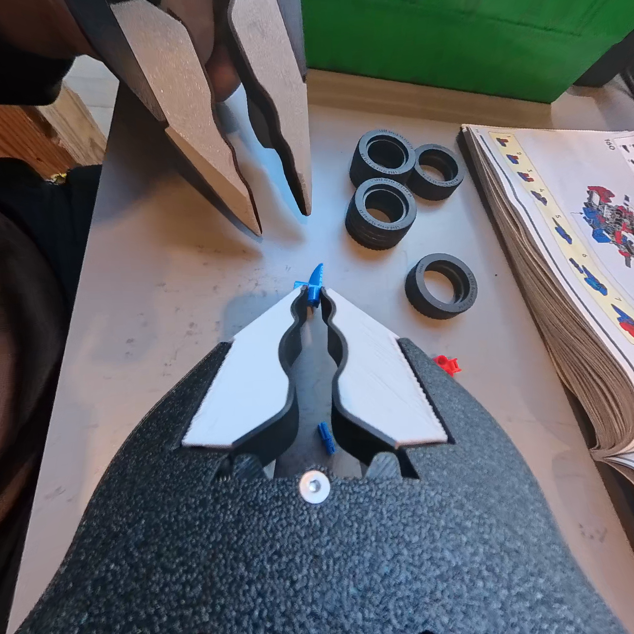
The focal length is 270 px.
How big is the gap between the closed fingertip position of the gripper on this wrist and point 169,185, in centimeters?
12.8

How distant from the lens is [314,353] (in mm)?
157

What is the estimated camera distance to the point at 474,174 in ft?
0.729

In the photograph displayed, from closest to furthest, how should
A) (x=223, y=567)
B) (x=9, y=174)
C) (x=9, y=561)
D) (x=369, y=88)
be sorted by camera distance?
(x=223, y=567), (x=9, y=561), (x=369, y=88), (x=9, y=174)

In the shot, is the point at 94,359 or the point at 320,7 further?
the point at 320,7

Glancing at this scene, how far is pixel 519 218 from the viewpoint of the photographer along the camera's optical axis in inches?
7.36

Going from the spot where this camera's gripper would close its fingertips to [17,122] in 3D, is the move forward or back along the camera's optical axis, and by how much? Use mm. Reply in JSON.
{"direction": "forward", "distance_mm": 391}

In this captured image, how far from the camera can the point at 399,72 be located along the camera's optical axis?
0.783ft

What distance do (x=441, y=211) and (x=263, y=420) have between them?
0.206m

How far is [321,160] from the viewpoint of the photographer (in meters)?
0.205

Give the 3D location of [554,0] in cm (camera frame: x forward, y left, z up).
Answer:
(19.2, -17.1, 22.8)

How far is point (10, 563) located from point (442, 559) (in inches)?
10.88

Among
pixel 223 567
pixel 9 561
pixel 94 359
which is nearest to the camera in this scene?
pixel 223 567

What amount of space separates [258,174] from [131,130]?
0.094 meters

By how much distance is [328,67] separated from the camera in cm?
23.5

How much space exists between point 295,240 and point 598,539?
24.3cm

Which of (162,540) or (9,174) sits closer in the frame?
(162,540)

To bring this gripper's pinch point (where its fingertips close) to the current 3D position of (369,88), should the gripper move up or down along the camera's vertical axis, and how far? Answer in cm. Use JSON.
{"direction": "up", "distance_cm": 19.0}

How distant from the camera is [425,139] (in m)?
0.228

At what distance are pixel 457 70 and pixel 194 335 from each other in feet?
1.023

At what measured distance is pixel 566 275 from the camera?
16.9cm

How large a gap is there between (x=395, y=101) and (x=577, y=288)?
210 mm

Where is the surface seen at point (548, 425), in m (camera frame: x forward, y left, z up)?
(0.162, -0.141, -0.066)

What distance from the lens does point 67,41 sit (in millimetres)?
169

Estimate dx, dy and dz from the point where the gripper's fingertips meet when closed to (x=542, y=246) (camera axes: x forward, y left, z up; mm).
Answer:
(22, -149, 32)

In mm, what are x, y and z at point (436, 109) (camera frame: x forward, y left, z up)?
(242, -108, 189)

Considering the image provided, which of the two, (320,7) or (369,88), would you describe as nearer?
(320,7)
